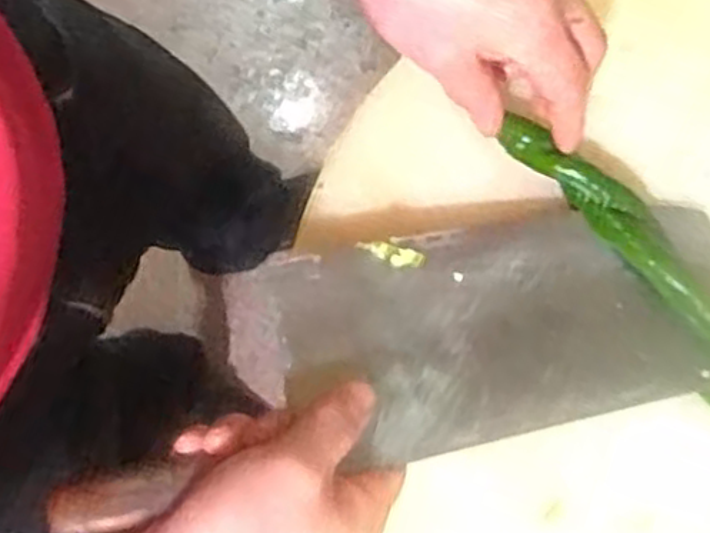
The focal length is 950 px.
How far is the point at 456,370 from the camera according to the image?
0.449 m

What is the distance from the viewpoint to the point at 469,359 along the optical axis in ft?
1.483

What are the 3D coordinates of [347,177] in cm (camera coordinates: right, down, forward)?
(-0.4, -4.7, 49.8)

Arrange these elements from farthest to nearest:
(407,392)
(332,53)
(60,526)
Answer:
(332,53), (407,392), (60,526)

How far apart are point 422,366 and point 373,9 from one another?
167mm

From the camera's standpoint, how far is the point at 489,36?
420 mm

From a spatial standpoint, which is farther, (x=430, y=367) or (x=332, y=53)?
(x=332, y=53)

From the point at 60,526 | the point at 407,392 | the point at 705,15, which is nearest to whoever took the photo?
the point at 60,526

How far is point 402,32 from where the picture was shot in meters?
0.423

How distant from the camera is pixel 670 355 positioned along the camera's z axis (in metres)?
0.457

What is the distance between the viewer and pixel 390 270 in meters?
0.460

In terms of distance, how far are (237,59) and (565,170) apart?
99.8cm

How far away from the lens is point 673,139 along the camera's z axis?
1.632 feet

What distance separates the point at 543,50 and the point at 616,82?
0.312 ft

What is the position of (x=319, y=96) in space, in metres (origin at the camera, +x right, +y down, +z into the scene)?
(-0.052, -0.250, 1.383)

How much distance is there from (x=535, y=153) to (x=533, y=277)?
0.065 meters

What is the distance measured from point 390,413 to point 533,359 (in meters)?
0.075

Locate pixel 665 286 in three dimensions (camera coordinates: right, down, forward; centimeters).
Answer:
(15.4, 1.0, 46.5)

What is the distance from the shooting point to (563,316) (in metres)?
0.463

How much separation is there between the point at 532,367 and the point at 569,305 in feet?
0.126

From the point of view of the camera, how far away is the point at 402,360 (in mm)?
448

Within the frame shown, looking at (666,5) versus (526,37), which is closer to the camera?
(526,37)
